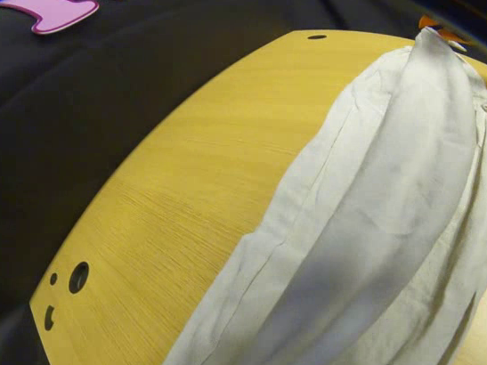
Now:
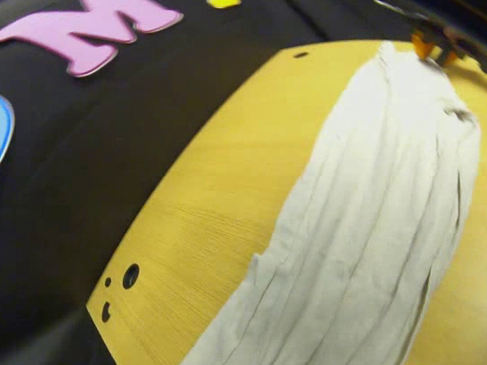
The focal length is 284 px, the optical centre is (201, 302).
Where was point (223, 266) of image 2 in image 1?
[175, 283]
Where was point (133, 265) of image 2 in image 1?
[83, 264]
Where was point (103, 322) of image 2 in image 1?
[46, 331]
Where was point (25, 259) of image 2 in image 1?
out of view
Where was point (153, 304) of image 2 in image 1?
[101, 320]
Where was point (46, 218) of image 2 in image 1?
out of view
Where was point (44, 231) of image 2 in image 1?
out of view
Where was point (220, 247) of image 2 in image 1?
[173, 259]
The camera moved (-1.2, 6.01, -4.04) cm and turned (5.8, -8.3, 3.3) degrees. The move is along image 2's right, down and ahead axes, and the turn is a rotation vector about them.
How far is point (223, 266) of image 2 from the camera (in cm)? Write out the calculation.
Same point in image 1: (175, 283)
Lens distortion: too large to triangulate
Estimated depth ≈ 35.9 cm
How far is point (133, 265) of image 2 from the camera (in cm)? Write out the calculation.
Same point in image 1: (83, 264)
Lens distortion: too large to triangulate
Estimated depth ≈ 50.5 cm
